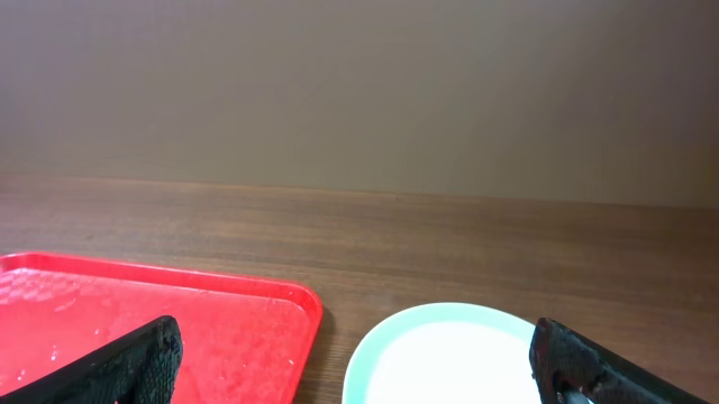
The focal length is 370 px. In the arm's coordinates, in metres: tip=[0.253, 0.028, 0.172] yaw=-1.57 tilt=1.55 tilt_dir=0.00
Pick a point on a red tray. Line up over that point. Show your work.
Red tray: pixel (79, 301)
Where the gripper would land: below the picture
Offset right in the picture ≈ -0.288 m
Offset up in the picture ≈ 0.220 m
Picture right, in the arm's axes = (cos(yaw), sin(yaw)) = (cos(-1.57), sin(-1.57)) = (0.001, -1.000)
Picture up, in the arm's axes = (-sin(yaw), cos(yaw)) = (1.000, 0.001)
Move = offset right · picture right + offset up · picture up = -0.288 · (0.001, -1.000) + 0.220 · (1.000, 0.001) = (0.220, 0.288) m
Goal = tip + move = (0.253, 0.028) + (0.220, 0.288) = (0.473, 0.316) m
Length of the move = √(0.220² + 0.288²) = 0.362 m
Lined up before the move (within 0.02 m)? 0.362 ≥ 0.02, so no
